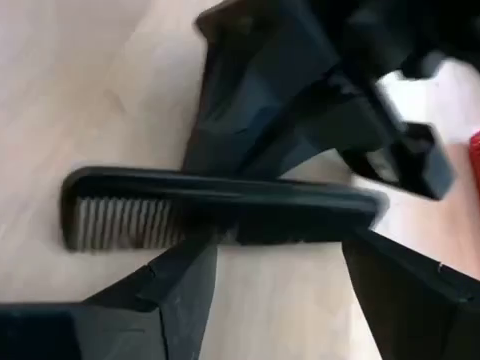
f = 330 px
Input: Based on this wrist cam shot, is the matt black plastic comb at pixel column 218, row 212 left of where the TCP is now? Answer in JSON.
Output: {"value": true}
